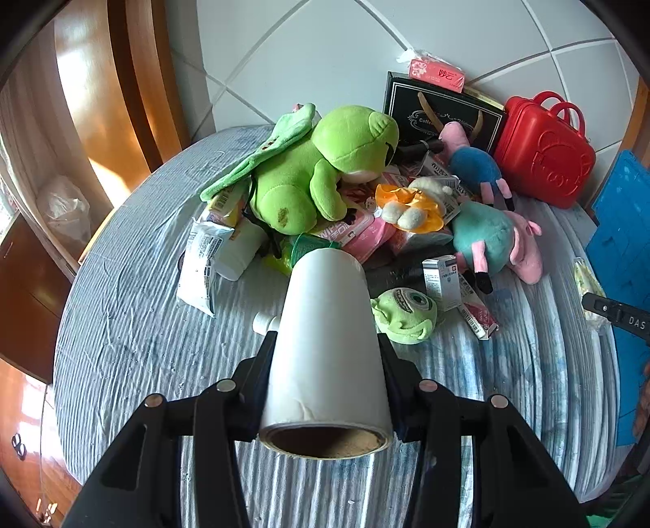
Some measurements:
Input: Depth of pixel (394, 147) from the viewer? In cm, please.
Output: 25.5 centimetres or so.
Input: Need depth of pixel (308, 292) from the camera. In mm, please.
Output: Roughly 111 millimetres from the viewpoint.
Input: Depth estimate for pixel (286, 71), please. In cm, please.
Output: It's roughly 47.9 centimetres from the lens.
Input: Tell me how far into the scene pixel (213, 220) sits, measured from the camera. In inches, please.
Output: Somewhere near 11.0 inches.
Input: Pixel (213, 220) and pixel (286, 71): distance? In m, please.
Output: They're about 0.500 metres apart.
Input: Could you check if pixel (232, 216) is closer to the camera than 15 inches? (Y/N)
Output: Y.
